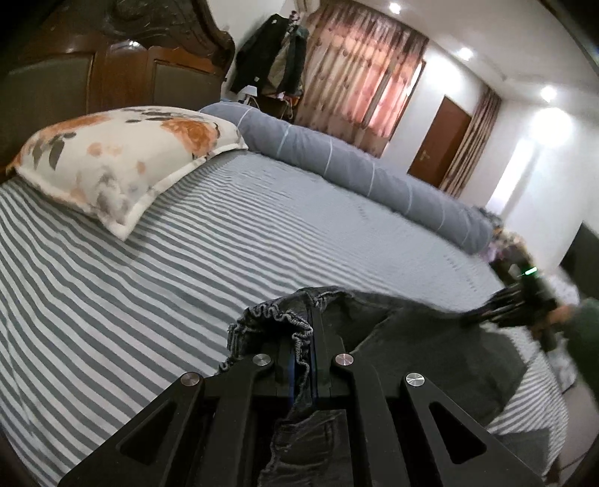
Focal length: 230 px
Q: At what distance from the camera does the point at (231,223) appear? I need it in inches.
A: 14.3 inches
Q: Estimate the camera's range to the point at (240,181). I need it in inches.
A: 20.3 inches
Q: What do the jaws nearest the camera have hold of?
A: A dark grey garment
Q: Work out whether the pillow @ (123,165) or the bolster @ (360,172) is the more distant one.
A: the bolster
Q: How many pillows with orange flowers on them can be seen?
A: There is one pillow with orange flowers.
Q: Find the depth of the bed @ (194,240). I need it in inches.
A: 11.6 inches
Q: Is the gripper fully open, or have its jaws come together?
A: Its jaws have come together on some dark fabric, so it looks closed.
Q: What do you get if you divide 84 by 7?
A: Dividing 84 by 7 gives 12.
